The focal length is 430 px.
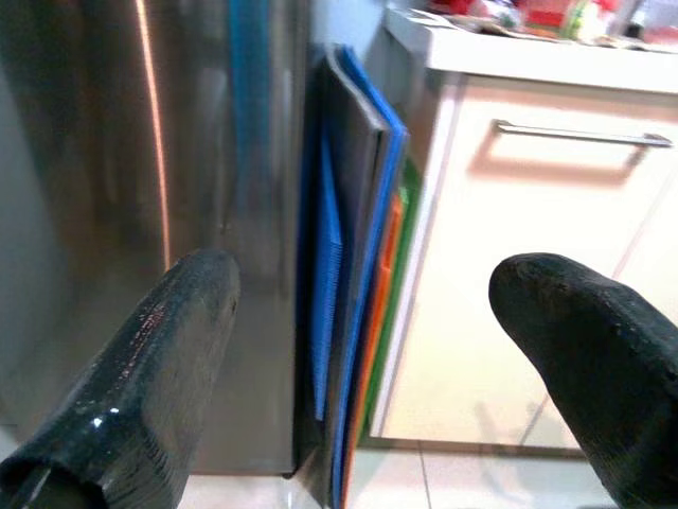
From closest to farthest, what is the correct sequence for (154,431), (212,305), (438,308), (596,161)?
1. (154,431)
2. (212,305)
3. (596,161)
4. (438,308)

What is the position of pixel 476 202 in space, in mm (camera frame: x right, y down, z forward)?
(178, -59, 546)

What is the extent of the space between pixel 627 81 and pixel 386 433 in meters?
0.652

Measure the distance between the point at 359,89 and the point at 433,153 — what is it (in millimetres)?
136

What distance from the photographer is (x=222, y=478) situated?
80.4 centimetres

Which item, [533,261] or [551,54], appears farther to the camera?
[551,54]

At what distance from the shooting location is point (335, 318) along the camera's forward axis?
51.8 centimetres

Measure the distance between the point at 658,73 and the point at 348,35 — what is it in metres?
0.619

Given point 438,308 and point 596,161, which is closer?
point 596,161

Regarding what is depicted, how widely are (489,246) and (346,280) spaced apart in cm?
22.6

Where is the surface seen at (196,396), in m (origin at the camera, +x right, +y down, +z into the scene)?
(-0.024, 0.026, 0.074)

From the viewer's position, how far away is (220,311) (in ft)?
0.289

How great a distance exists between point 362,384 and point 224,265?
0.508 meters

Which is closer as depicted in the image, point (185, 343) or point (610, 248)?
point (185, 343)

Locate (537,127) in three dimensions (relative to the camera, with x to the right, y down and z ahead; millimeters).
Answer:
(233, -140, 494)

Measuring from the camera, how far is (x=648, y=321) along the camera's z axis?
0.067 meters

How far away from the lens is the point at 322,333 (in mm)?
525

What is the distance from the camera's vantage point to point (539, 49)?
447 mm

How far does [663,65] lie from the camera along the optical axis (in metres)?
0.458

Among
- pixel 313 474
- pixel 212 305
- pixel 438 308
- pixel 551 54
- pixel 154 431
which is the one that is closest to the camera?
pixel 154 431

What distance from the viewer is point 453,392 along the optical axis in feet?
2.403

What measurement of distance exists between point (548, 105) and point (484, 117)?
72 mm

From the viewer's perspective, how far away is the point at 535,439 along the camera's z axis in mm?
790
